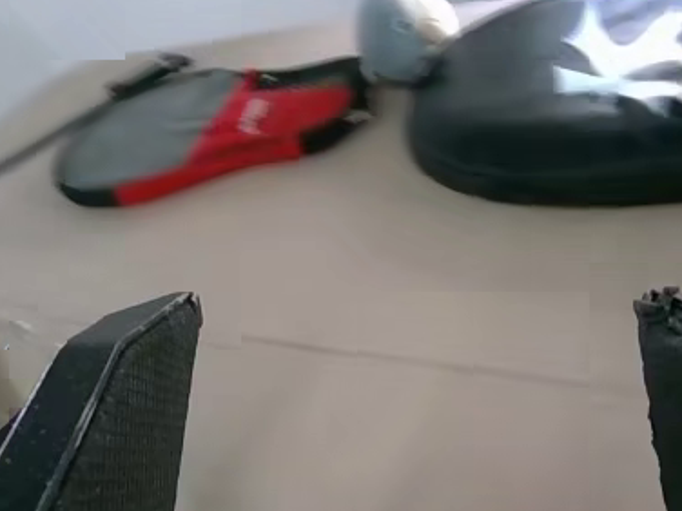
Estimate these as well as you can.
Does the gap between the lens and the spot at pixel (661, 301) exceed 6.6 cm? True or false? True.
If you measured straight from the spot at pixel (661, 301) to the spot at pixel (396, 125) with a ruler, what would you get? Straight line: 38.8 cm.
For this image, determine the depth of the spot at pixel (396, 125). 47.1 cm, roughly.
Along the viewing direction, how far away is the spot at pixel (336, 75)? The camera is 50.2 cm from the spot at pixel (336, 75).
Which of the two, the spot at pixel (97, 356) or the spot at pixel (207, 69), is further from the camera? I'd go with the spot at pixel (207, 69).
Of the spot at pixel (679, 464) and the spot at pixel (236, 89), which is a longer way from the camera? The more distant is the spot at pixel (236, 89).
